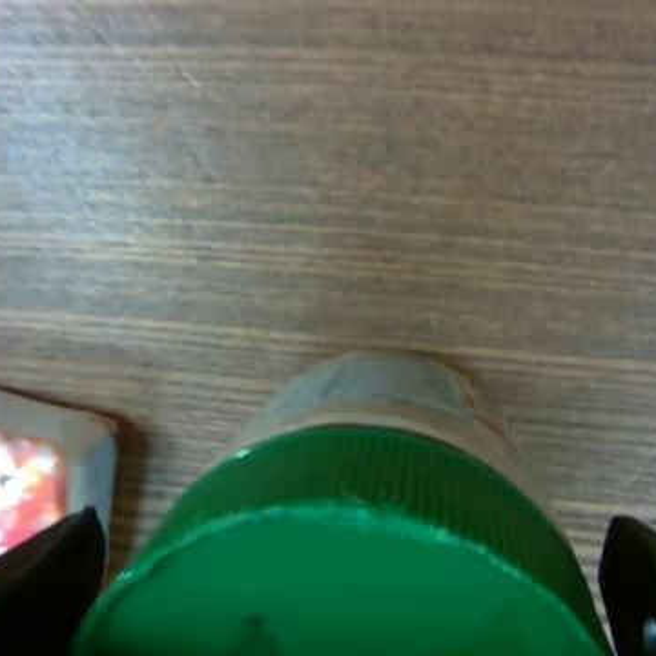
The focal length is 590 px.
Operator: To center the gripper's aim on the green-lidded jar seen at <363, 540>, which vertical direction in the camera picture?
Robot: Looks like up.
